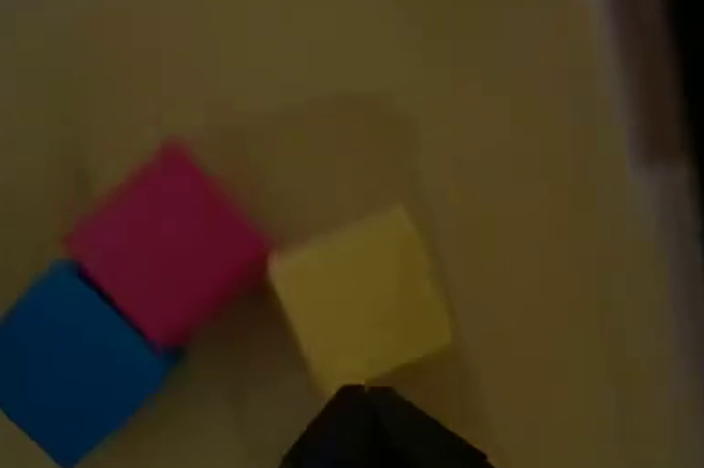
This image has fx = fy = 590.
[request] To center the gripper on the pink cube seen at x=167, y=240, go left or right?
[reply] Left.
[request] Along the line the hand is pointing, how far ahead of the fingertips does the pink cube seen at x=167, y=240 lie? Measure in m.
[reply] 0.019 m.
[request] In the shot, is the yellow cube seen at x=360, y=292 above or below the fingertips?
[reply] Above.
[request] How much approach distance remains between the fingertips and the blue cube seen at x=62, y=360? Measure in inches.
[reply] 0.3 in.
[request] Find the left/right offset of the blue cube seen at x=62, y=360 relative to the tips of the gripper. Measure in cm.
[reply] 5.9 cm to the left.
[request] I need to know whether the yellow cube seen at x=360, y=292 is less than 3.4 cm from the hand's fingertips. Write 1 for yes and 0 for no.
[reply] 1
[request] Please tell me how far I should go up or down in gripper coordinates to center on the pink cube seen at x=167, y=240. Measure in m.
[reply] 0.027 m up.
